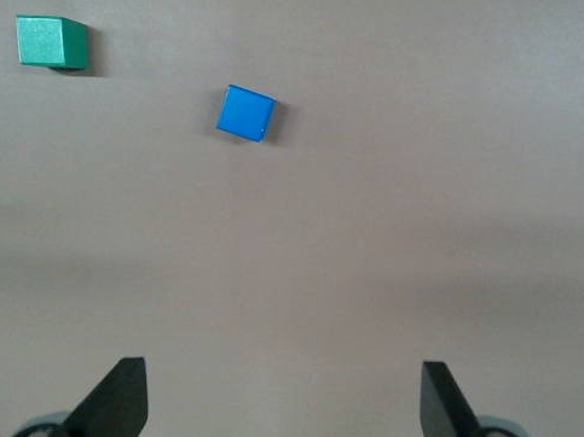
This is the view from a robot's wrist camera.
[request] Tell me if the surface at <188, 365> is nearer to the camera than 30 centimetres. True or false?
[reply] false
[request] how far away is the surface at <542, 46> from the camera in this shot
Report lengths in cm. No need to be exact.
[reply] 52 centimetres
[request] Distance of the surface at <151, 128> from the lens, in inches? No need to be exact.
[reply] 22 inches
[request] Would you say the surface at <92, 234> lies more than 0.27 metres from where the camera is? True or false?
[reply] true
